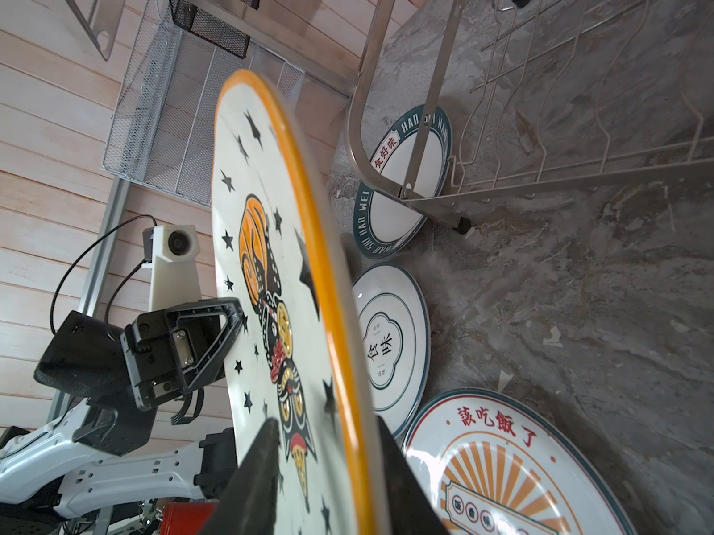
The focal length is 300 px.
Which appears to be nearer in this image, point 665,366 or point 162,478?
point 665,366

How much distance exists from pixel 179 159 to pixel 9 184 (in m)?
0.33

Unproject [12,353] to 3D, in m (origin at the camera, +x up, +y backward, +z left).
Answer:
(-0.170, -0.554, 0.727)

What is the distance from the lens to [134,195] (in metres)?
0.61

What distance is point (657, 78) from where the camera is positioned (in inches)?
8.50

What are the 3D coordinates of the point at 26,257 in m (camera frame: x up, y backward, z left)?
(0.019, -0.545, 0.684)

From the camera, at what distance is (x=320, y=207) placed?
0.07m

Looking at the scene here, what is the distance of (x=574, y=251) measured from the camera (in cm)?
23.3

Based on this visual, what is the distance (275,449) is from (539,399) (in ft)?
0.70

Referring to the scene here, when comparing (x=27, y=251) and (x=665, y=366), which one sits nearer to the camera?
(x=665, y=366)

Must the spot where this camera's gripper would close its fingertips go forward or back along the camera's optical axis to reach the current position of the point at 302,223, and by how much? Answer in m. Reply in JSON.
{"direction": "back", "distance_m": 0.021}

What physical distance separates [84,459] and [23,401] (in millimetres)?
426

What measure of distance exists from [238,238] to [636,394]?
24.2 cm

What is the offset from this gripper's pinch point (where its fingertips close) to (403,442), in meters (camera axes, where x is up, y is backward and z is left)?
(-0.109, -0.203, -0.053)

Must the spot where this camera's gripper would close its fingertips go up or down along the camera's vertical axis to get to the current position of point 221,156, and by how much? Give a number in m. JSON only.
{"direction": "up", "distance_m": 0.107}

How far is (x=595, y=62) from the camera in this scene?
0.25 metres

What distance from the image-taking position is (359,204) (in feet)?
1.69

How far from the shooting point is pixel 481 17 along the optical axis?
1.259ft

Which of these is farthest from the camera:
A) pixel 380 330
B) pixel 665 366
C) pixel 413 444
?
pixel 380 330

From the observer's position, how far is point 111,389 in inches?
10.27

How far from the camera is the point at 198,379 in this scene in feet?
0.69

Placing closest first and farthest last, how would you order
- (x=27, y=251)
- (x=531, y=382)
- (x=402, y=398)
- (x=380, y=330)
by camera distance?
(x=531, y=382) → (x=402, y=398) → (x=380, y=330) → (x=27, y=251)

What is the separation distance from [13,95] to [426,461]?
0.90 meters

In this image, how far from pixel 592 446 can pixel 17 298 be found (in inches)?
36.04

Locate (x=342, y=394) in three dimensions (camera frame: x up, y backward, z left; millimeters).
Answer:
(-25, -63, 4)

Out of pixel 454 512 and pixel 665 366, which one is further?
pixel 454 512

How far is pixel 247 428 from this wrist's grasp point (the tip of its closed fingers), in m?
0.11
